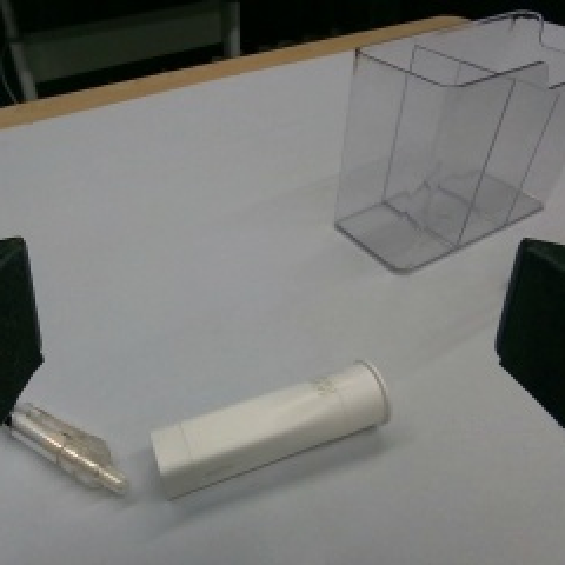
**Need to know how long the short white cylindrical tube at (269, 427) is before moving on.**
87 millimetres, roughly.

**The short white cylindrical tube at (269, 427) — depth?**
Close to 184 millimetres.

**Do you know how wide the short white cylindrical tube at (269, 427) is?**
24 millimetres wide.

